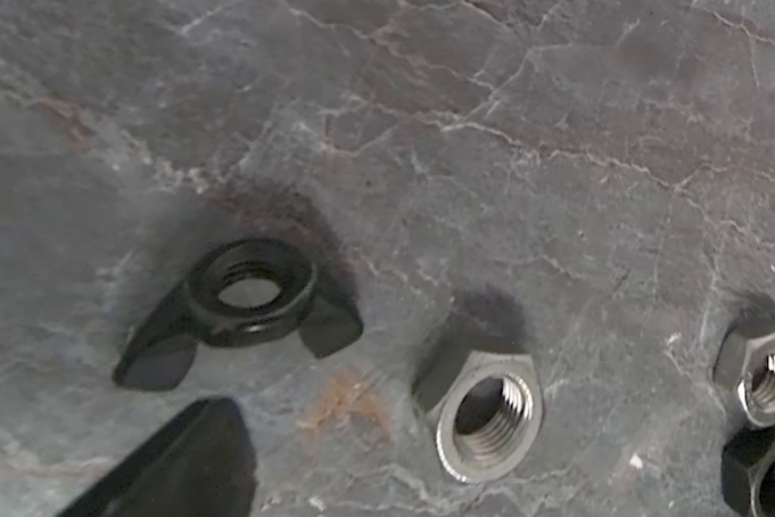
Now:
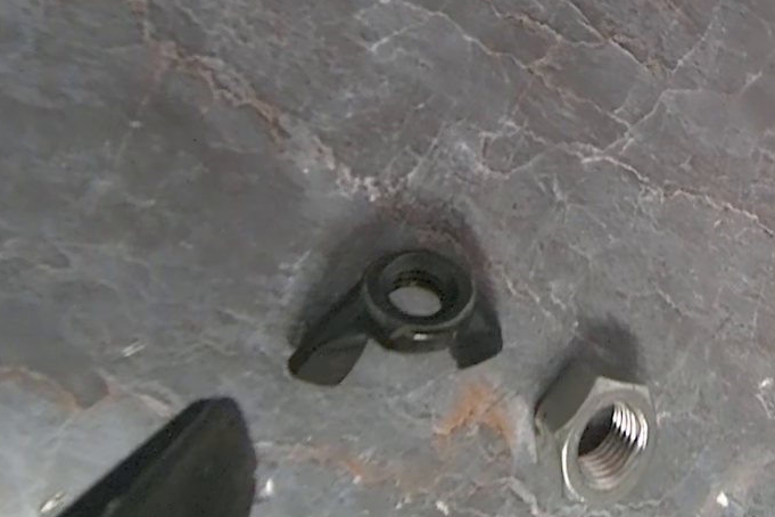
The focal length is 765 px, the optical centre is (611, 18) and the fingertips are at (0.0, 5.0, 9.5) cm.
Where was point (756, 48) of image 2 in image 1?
out of view
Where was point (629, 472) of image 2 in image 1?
[516, 445]
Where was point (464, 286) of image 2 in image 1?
[303, 272]
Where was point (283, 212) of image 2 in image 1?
[95, 214]
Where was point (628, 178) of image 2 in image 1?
[497, 143]
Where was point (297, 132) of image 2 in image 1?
[103, 129]
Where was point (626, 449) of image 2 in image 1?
[514, 422]
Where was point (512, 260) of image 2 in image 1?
[371, 240]
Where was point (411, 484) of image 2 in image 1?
[277, 483]
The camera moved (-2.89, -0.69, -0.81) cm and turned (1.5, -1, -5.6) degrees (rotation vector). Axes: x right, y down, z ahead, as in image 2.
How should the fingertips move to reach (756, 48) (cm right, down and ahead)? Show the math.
Match in image 1: out of view, so can't triangulate
Estimated depth ≈ 19.6 cm
Right of the camera = (x − centre x) × depth / focal length = (756 − 611) × 19.6 / 765 = 3.7 cm
Down from the camera = (y − centre y) × depth / focal length = (48 − 18) × 19.6 / 765 = 0.8 cm
Offset = (right, down, depth) − fingertips = (3.7, 0.8, 19.6) − (0.0, 5.0, 9.5) = (3.7, -4.2, 10.1) cm
Would the fingertips close on that exact spot? no
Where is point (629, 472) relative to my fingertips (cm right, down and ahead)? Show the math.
Match in image 1: (516, 445)
Lens distortion: small
With the camera's turn undone = (516, 445) rotated by (-1.5, 1, 5.6) degrees = (486, 460)
Disparity in x = 486 − 629 = -143 px
Pixels from centre = 486 − 611 = -125 px
Depth = (focal length × move right − pixels from centre × move ahead) / disparity = (765 × (-2.89) − (-125) × (-0.81)) / (-143) = (-2210.85 − 101.25) / (-143) = -2312.1 / (-143) = 16.2 cm
Right of the camera ≈ 0.4 cm
Down from the camera ≈ 9.0 cm
Offset = (right, down, depth) − fingertips = (0.4, 9.0, 16.2) − (0.0, 5.0, 9.5) = (0.4, 4.0, 6.7) cm
Would the fingertips close on that exact spot? no
